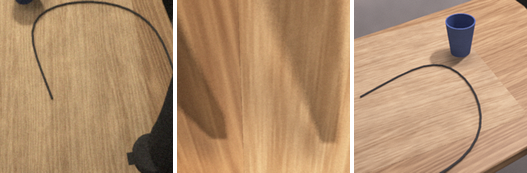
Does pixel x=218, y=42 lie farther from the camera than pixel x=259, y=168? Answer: no
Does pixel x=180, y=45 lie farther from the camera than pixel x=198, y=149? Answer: no
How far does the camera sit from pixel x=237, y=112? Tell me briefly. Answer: Looks like 124 mm.
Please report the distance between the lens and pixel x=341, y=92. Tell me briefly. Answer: Depth: 115 mm.
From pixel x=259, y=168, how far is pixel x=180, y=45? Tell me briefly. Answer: About 54 mm.
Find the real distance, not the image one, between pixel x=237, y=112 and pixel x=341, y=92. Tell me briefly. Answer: Roughly 35 mm in a straight line.
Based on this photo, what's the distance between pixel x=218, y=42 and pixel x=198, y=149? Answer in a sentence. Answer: It's about 45 mm.
